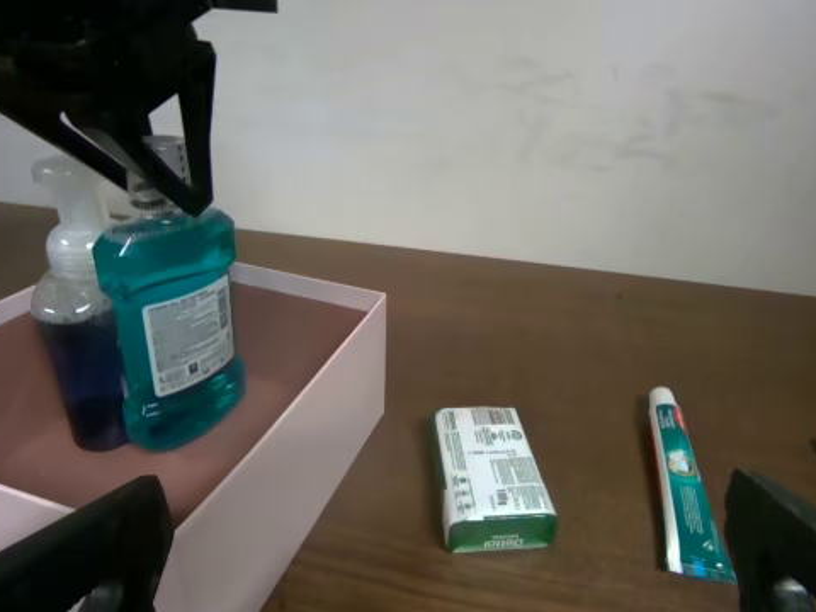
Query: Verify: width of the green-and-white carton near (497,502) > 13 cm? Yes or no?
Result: No
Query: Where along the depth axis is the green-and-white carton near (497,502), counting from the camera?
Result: 28.2 cm
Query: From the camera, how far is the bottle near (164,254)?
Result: 27.5 cm
